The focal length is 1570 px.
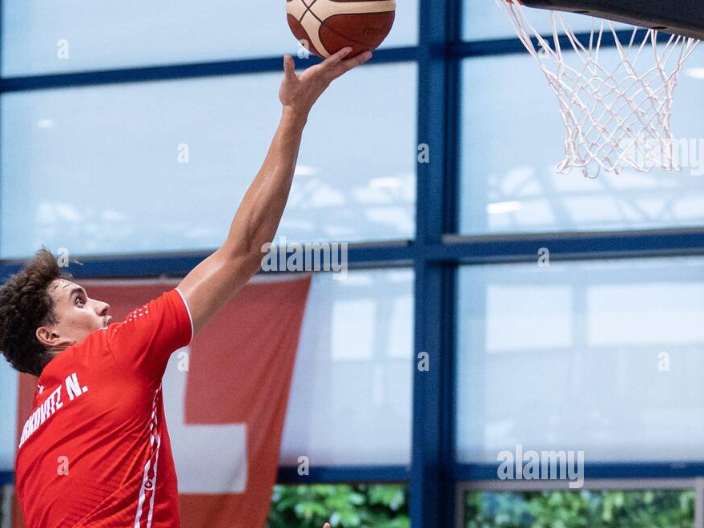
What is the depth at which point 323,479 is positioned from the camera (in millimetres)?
8119

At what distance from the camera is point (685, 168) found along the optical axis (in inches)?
305

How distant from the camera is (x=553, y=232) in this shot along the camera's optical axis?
789 centimetres

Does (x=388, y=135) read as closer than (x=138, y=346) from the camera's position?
No

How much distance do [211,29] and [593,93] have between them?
3.02 m

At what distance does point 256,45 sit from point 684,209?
2.51m

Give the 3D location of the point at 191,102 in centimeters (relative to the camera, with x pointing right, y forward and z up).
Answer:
(-89, 873, 90)

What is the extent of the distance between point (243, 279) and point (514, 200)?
376 centimetres

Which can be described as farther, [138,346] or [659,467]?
[659,467]

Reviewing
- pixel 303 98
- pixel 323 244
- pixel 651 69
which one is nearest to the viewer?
pixel 303 98

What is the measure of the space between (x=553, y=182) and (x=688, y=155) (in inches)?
26.7

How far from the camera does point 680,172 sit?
7.76m

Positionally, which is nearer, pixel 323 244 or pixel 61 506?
pixel 61 506

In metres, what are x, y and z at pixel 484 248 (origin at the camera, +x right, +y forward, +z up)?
(0.67, 7.91, 0.08)

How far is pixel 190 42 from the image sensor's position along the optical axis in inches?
346

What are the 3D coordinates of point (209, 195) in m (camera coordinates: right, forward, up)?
(-0.78, 8.61, 0.37)

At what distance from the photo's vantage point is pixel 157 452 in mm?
4530

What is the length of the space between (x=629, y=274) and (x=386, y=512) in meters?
1.74

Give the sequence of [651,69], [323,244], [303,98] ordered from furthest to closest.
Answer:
[323,244]
[651,69]
[303,98]

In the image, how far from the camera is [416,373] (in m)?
7.97

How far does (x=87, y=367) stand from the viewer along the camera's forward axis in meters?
4.53

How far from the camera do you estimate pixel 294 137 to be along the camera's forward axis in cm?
435

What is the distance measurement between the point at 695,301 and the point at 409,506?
1.74 meters
